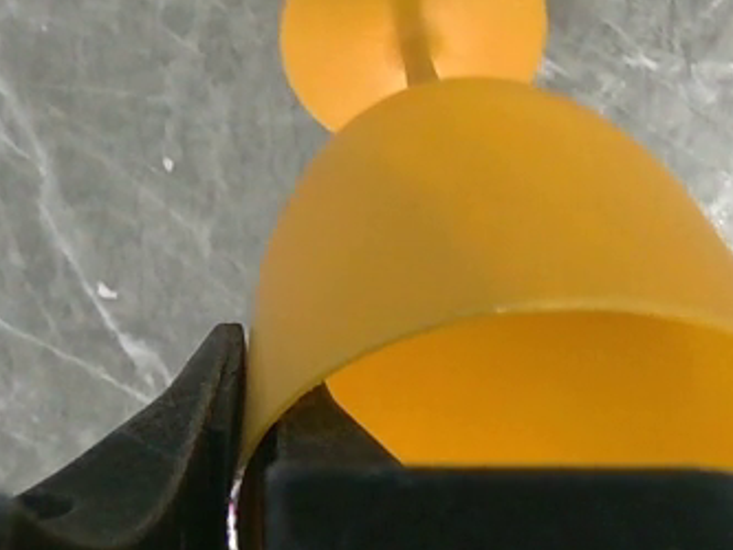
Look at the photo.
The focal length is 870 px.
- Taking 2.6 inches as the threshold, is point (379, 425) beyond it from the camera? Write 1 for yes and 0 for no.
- 1
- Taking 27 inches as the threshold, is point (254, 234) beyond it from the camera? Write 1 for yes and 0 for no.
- 0
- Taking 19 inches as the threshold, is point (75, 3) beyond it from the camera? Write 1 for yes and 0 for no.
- 0
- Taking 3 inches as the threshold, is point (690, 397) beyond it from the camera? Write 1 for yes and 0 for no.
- 1
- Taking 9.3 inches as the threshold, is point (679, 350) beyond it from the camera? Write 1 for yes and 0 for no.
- 0
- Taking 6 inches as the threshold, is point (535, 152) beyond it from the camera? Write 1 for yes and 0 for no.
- 0
